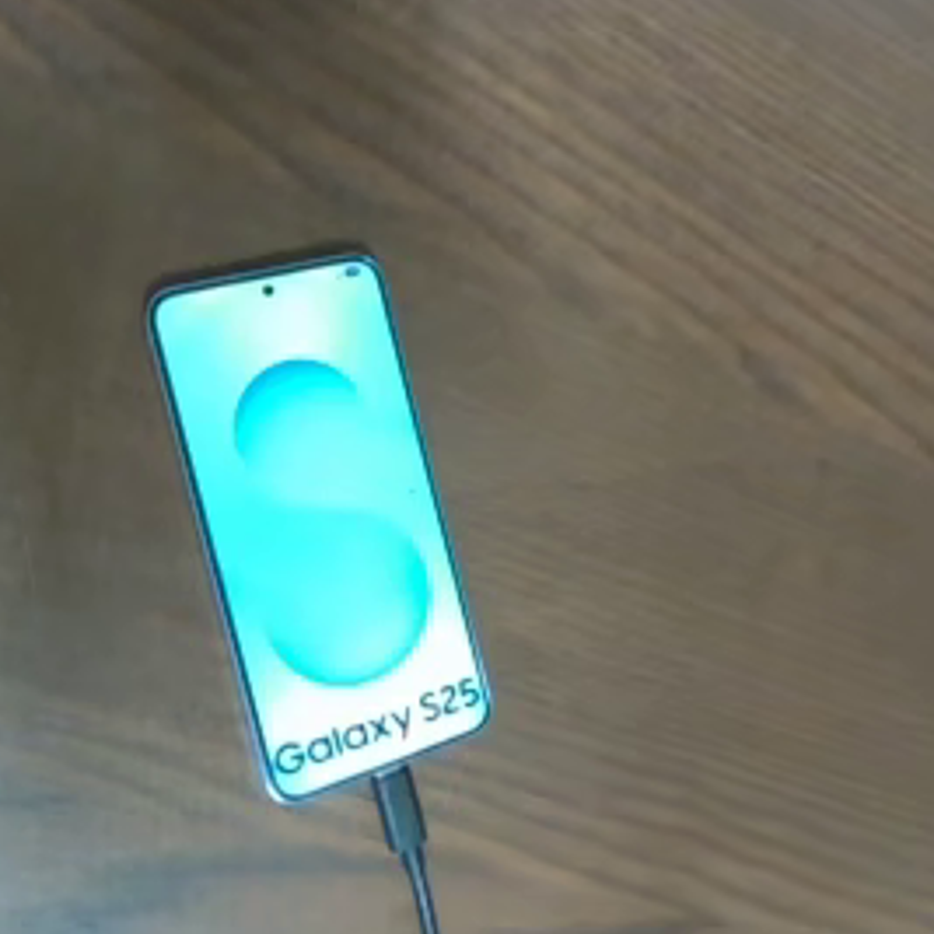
The physical length of the smartphone comes to roughly one hundred forty-seven millimetres.
To grasp the smartphone, the gripper must open about sixty-eight millimetres.
